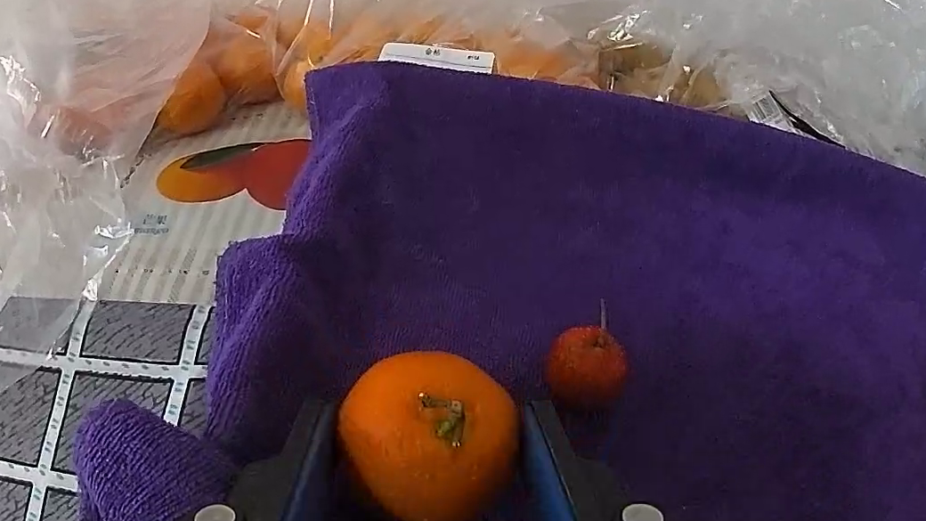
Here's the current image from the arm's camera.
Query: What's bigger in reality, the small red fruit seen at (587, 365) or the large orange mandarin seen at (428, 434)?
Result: The large orange mandarin.
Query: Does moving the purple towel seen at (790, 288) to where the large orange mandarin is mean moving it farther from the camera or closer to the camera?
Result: Closer.
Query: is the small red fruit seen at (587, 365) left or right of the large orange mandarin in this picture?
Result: Right.
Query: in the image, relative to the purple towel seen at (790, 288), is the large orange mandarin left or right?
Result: Left.
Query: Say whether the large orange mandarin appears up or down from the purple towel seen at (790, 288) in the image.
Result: Down.
